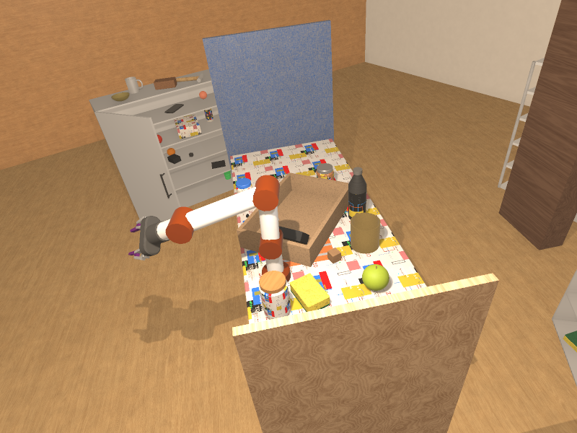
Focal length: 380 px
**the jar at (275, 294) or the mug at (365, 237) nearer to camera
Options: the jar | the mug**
the jar

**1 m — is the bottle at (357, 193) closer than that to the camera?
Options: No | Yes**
No

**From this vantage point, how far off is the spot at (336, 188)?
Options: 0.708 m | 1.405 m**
1.405 m

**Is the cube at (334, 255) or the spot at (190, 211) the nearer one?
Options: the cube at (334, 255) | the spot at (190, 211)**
the spot at (190, 211)

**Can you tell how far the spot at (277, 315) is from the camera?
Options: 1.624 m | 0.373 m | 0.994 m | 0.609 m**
0.994 m

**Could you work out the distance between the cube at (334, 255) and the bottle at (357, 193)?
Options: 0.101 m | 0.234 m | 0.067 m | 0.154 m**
0.234 m

